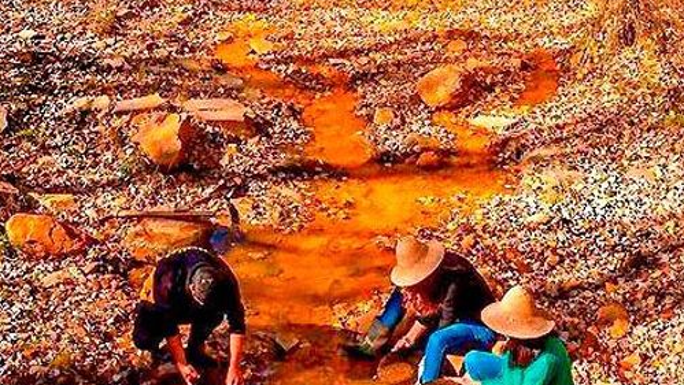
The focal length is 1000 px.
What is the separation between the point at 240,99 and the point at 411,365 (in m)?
3.62

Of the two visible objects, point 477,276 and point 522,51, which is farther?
point 522,51

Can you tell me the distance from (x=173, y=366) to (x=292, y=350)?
0.73m

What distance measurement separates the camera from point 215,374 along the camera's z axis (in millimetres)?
5488

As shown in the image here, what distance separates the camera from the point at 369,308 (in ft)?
20.2

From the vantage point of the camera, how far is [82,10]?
9930mm

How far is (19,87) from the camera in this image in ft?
27.5

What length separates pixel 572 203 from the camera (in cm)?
703

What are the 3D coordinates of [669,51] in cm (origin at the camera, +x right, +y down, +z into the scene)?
(266, -114, 837)

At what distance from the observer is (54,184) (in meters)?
7.19

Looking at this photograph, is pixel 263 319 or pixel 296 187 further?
pixel 296 187

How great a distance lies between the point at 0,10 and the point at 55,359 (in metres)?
5.30

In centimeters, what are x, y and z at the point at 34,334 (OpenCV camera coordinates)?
(-175, 81, 562)

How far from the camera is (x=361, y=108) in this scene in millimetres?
8635

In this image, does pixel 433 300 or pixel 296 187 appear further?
pixel 296 187

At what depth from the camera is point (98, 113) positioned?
26.6ft

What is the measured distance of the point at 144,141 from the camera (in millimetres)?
7518

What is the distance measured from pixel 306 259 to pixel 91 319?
60.2 inches

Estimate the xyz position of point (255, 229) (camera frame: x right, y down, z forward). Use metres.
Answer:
(-0.60, 0.26, 6.92)

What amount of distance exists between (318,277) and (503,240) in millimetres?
1286

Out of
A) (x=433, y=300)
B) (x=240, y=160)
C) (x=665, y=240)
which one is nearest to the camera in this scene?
(x=433, y=300)

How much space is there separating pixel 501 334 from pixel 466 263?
58 centimetres

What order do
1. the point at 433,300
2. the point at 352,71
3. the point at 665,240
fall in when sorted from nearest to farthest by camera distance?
the point at 433,300 → the point at 665,240 → the point at 352,71
